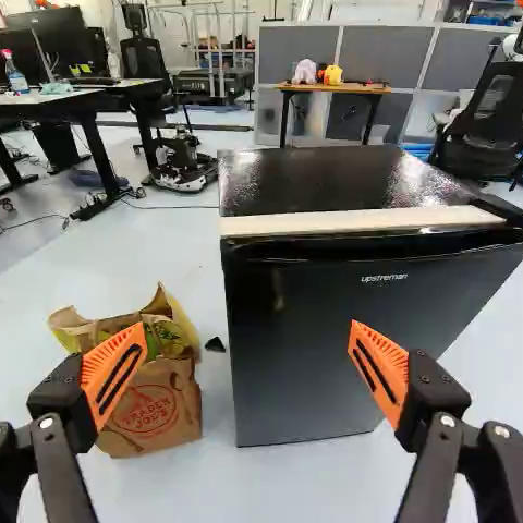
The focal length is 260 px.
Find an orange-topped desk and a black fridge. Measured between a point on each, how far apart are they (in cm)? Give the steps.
Orange-topped desk: pixel (353, 87), depth ≈ 230.2 cm
Black fridge: pixel (305, 350), depth ≈ 46.9 cm
Difference across the image ≈ 200.1 cm
Depth difference = 230.2 - 46.9 = 183.3 cm
Distance = sqrt(difference across the image^2 + depth difference^2) = sqrt(200.1^2 + 183.3^2) = 271.4 cm
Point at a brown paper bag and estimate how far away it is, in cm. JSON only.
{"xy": [156, 410], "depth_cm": 73.8}
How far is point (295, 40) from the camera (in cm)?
249.1
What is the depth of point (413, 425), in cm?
11.2
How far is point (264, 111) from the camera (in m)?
3.066
